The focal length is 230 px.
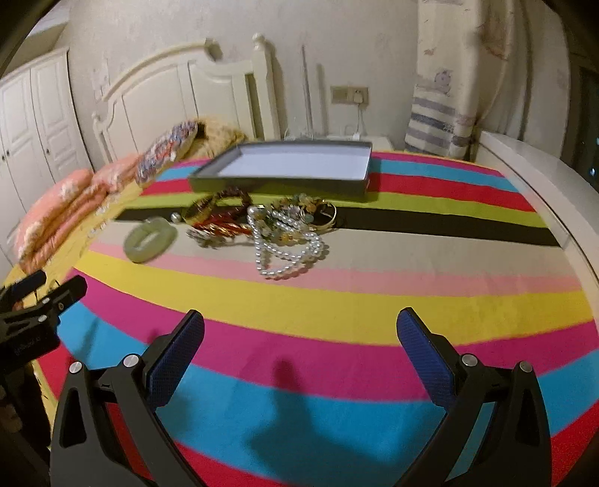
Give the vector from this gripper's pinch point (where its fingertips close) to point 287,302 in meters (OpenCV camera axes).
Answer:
(-0.013, 0.009, 0.061)

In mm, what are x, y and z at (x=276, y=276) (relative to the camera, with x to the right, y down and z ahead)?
(-23, 26, 210)

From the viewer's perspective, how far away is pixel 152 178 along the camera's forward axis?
2.617 ft

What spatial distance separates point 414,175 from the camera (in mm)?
346

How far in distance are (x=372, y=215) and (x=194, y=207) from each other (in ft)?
0.817

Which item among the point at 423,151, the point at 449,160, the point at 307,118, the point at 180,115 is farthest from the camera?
the point at 180,115

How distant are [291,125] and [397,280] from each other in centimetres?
107.9

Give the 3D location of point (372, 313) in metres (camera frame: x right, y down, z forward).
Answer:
(0.057, 0.052, 0.173)

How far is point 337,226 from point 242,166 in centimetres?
27.0

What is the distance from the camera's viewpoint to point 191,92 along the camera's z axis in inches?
37.08

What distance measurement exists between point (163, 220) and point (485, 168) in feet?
2.088

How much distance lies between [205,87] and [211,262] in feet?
3.813

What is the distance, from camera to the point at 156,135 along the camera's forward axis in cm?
115.3

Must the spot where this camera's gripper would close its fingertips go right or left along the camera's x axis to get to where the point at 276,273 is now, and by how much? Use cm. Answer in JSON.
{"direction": "left", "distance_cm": 2.3}

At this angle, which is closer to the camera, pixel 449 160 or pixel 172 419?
pixel 172 419

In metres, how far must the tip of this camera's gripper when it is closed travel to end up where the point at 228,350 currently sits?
0.077

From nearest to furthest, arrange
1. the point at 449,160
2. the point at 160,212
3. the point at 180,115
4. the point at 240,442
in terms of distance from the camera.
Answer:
the point at 240,442 → the point at 160,212 → the point at 449,160 → the point at 180,115

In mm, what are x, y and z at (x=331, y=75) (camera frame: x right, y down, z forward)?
(141, -786, 836)

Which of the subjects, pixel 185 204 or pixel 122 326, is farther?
pixel 185 204

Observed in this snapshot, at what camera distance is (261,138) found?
3.590ft

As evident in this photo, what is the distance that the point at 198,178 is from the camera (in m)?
0.344

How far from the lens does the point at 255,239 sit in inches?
9.47

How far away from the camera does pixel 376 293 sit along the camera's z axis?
0.187 metres

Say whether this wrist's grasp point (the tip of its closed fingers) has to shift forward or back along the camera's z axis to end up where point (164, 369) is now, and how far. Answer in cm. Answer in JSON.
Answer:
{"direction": "back", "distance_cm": 6.2}

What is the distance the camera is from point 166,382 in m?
0.065

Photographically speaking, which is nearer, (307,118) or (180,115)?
(307,118)

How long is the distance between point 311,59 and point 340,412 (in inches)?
46.44
